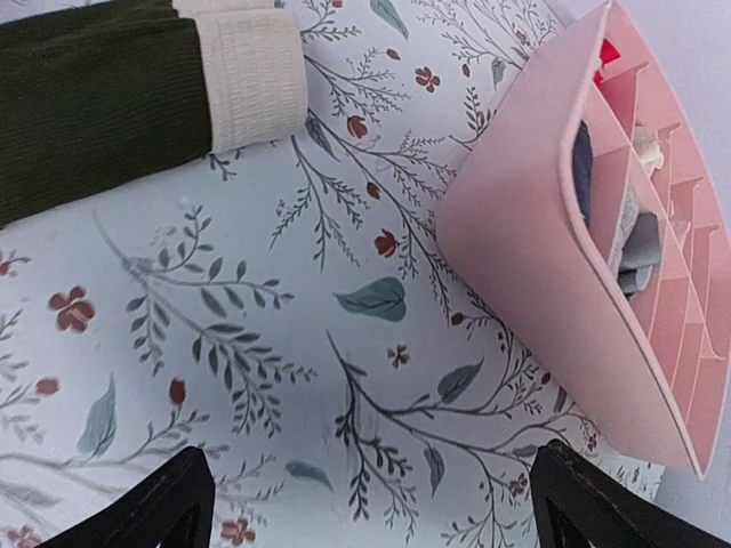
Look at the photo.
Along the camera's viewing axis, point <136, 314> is 119 millimetres out.
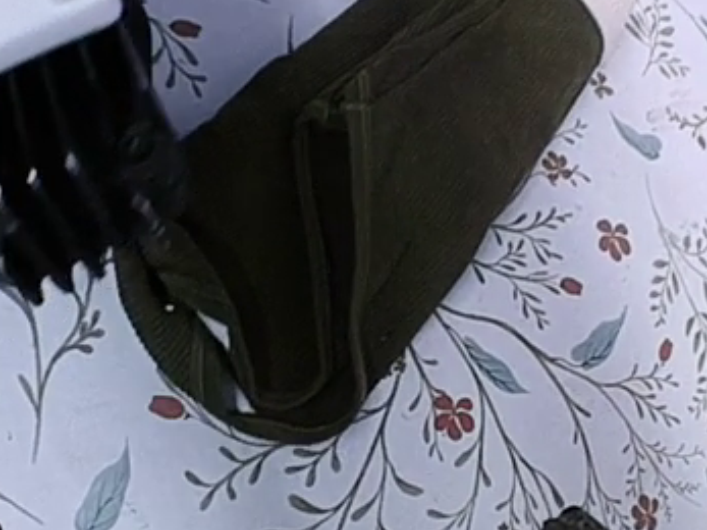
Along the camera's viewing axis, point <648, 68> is 289 millimetres out.
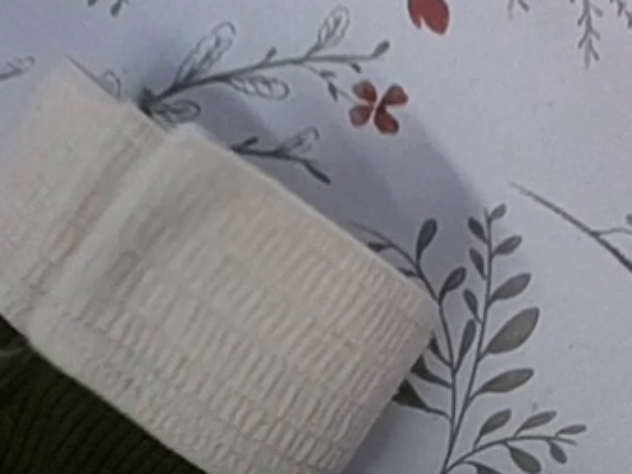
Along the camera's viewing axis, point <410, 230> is 115 millimetres out.
